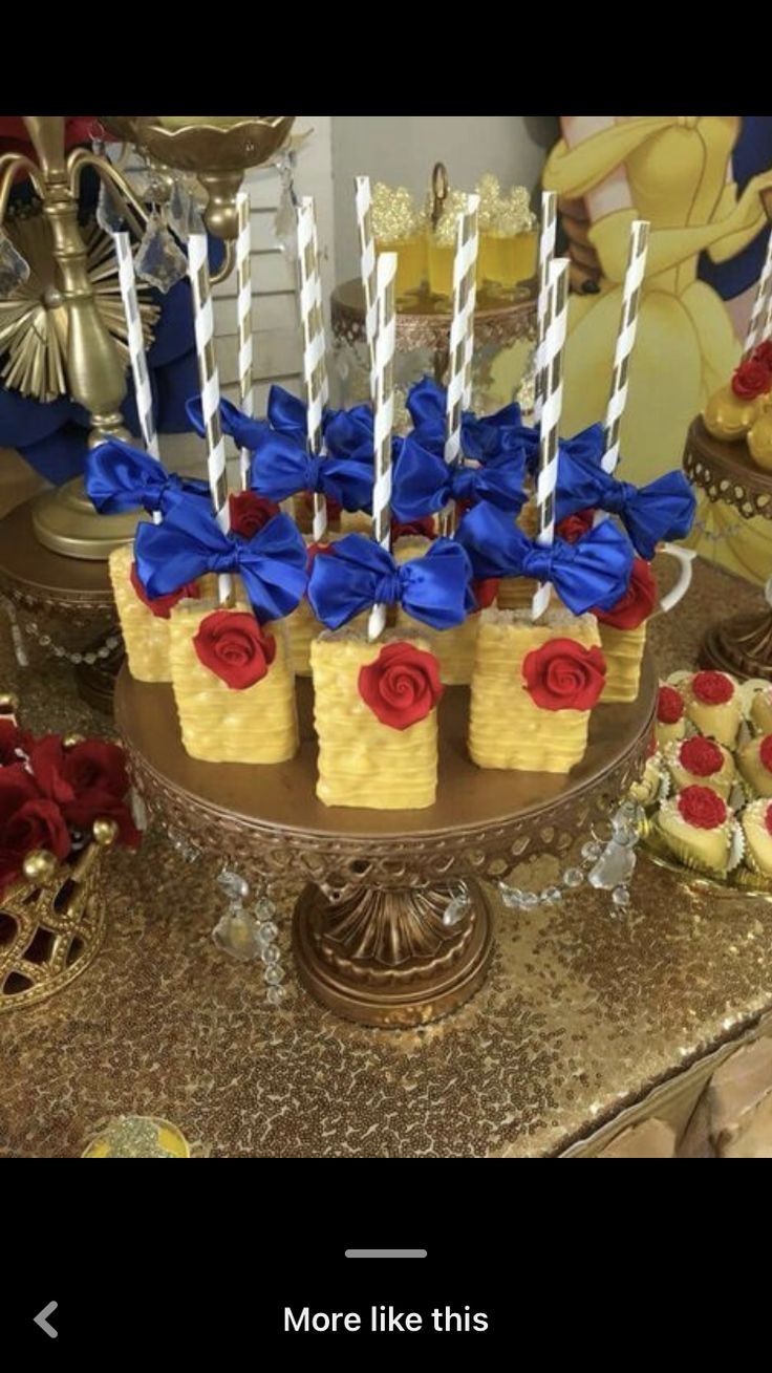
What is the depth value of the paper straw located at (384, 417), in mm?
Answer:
about 598 mm
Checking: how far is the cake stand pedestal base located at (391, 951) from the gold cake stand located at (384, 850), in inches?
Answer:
about 6.0 in
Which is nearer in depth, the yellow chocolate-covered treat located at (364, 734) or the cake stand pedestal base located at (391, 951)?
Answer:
the yellow chocolate-covered treat
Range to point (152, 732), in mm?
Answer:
about 683 mm
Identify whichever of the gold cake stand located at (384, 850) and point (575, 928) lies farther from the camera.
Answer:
point (575, 928)
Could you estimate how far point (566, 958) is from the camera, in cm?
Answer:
about 79.7 cm
